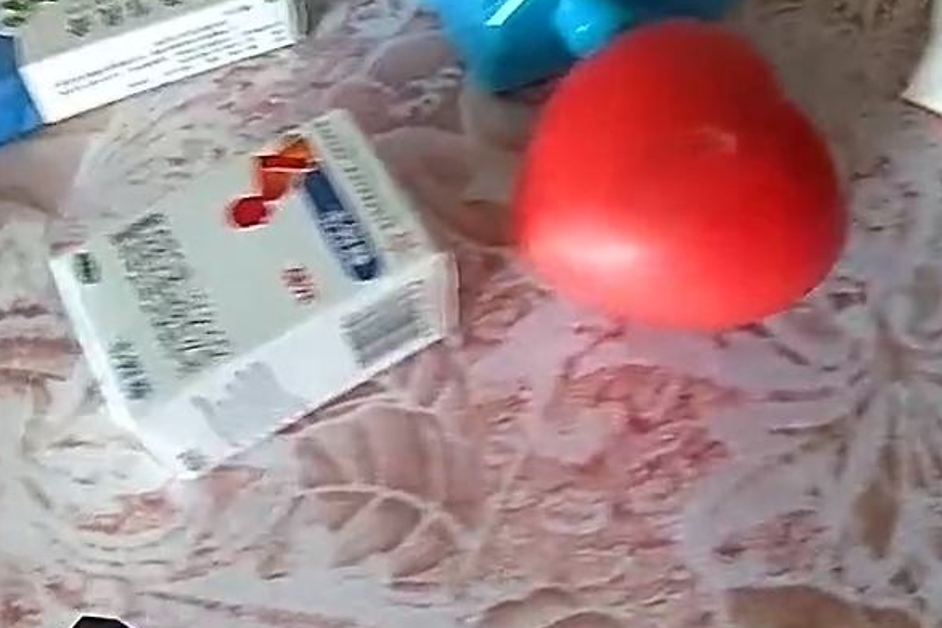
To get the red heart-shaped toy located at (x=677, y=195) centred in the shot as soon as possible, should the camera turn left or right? right
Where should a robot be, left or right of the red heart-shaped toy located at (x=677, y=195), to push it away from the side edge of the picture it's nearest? right
